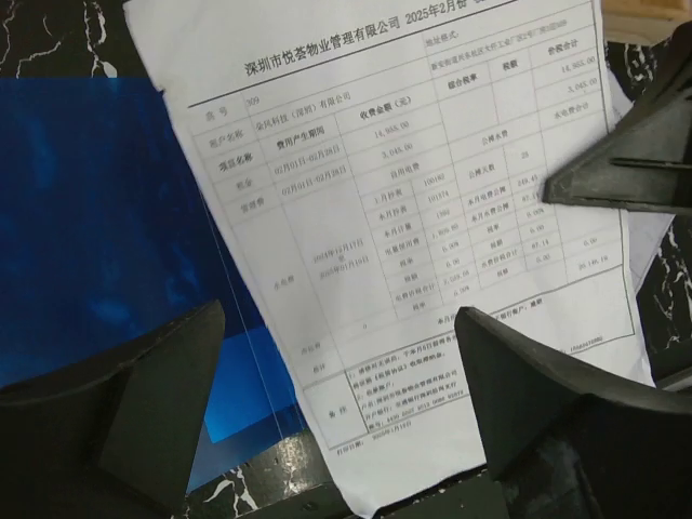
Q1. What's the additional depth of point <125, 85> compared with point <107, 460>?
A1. 26.3 centimeters

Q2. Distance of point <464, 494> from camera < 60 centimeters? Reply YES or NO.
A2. YES

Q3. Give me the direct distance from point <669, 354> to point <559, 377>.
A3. 58.0 centimeters

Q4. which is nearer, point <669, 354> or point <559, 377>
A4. point <559, 377>

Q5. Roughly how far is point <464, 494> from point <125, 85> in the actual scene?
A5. 46.7 centimeters

